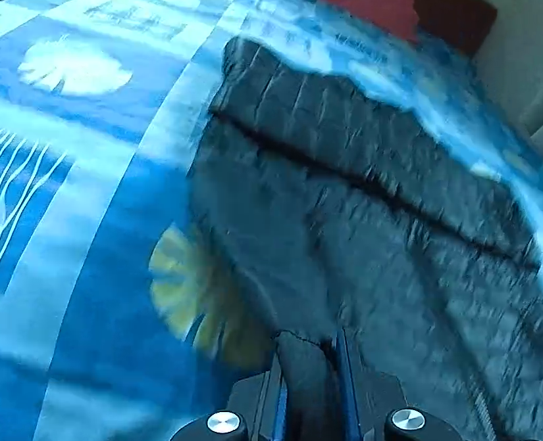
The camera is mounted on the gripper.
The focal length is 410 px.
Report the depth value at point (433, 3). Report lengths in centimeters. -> Its depth is about 166.1 centimeters.
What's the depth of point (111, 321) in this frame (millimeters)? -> The depth is 232 millimeters.
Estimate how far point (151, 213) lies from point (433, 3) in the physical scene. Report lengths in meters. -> Roughly 1.934 meters in a straight line.
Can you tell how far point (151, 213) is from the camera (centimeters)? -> Depth: 30.2 centimeters.
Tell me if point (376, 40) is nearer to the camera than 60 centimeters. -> No
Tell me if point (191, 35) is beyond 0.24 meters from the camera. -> Yes
